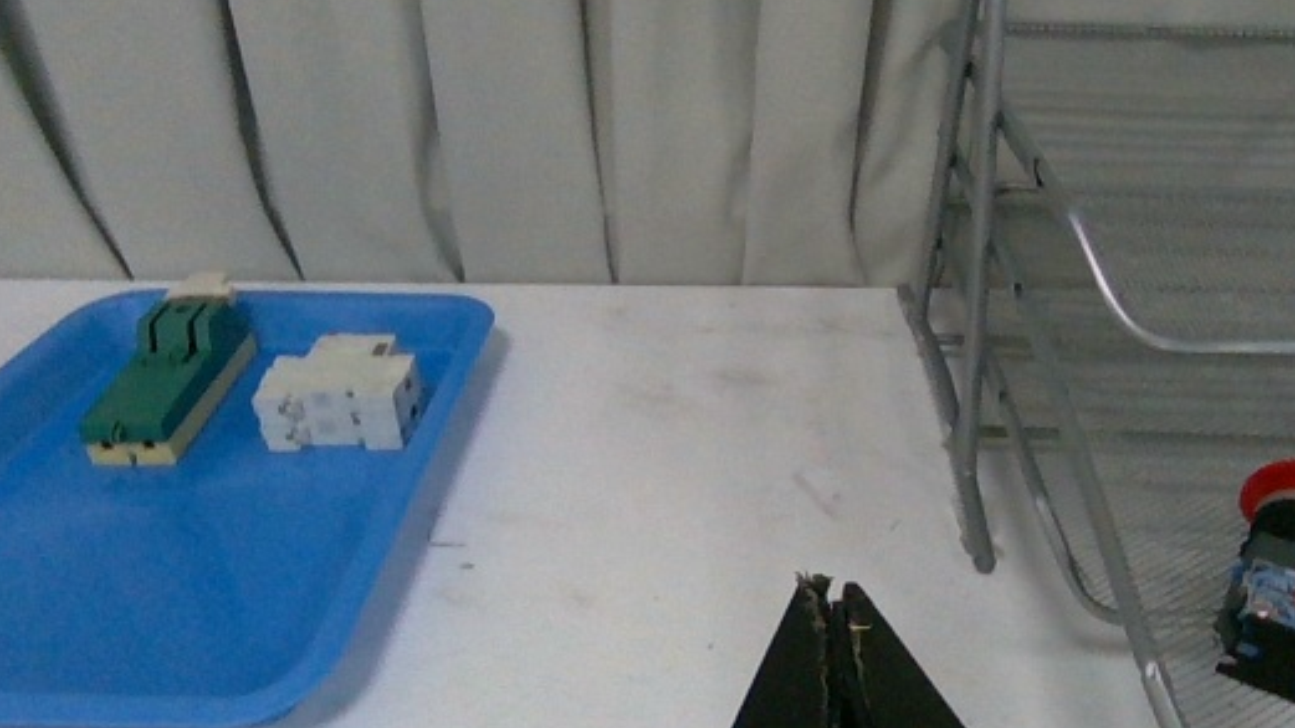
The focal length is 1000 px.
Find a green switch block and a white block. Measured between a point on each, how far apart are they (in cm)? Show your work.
Green switch block: pixel (167, 376), depth ≈ 54.6 cm
White block: pixel (341, 396), depth ≈ 52.1 cm
Offset in the image plane ≈ 10.8 cm
Depth offset = 54.6 - 52.1 = 2.5 cm
Total distance = √(offset in the image plane² + depth offset²) = √(10.8² + 2.5²) = 11.1 cm
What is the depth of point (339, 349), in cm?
55.7
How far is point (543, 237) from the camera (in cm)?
67.1
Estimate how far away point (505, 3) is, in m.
0.572
